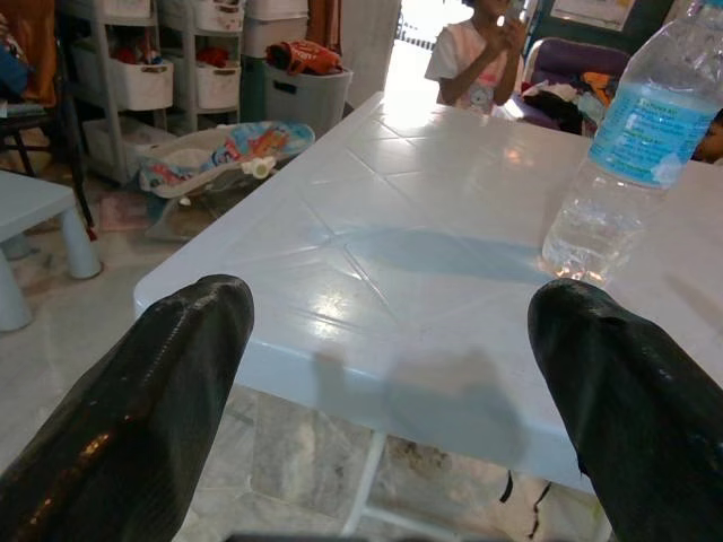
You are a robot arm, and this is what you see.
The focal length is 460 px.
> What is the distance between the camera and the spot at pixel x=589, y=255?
about 34.8 centimetres
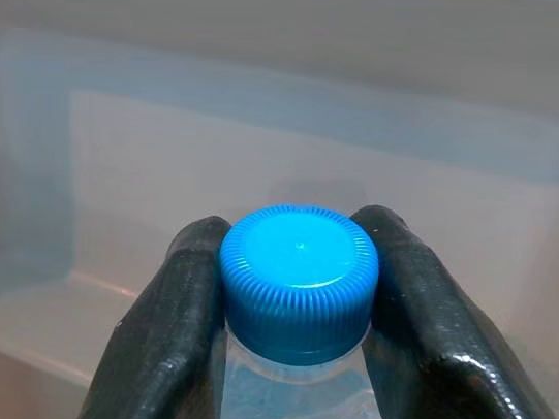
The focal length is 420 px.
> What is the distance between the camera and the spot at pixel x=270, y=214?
about 9.0 centimetres
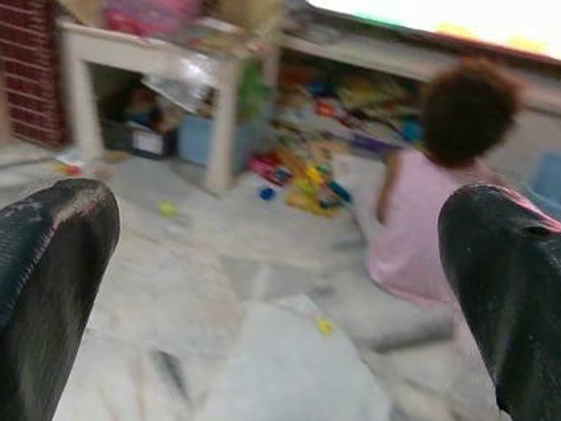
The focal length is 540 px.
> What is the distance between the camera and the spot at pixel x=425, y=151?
about 108.7 centimetres
